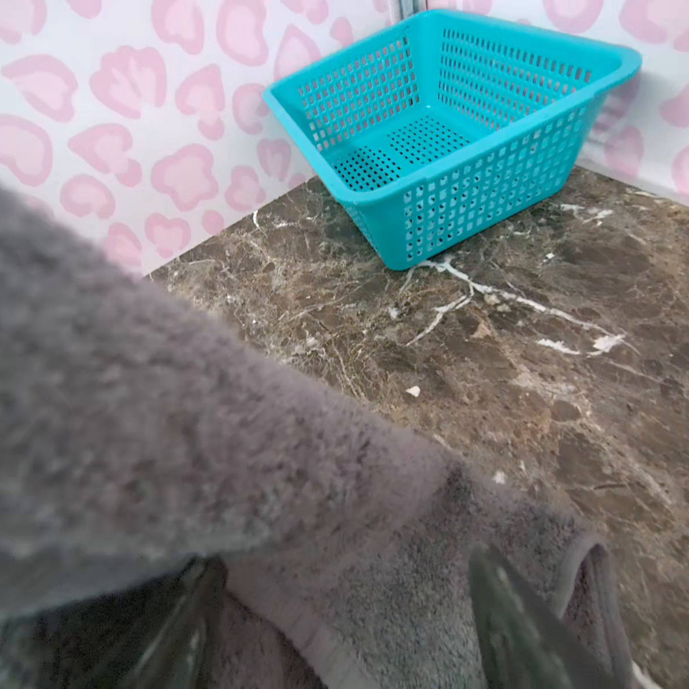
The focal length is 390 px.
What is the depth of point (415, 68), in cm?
54.4
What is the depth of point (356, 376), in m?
0.324
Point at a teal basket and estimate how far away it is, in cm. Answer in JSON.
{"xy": [440, 120], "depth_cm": 54.0}
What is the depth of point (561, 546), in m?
0.193
